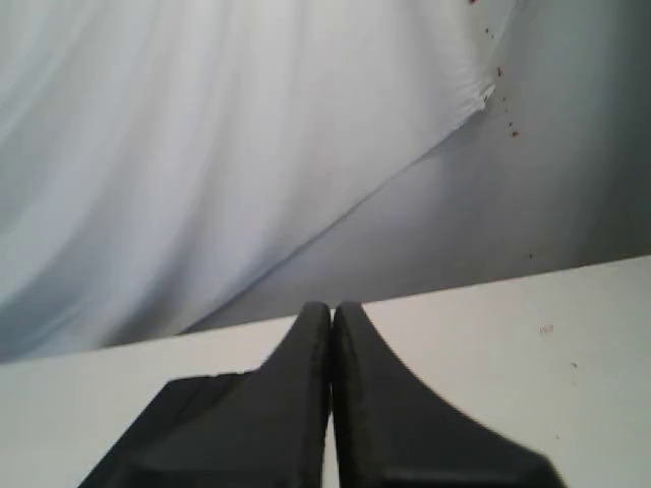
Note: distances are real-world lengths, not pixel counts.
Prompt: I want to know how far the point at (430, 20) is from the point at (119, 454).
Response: 73.7 centimeters

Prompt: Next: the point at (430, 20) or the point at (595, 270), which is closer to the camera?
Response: The point at (595, 270)

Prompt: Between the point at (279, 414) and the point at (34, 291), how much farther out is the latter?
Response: 111.9 centimeters

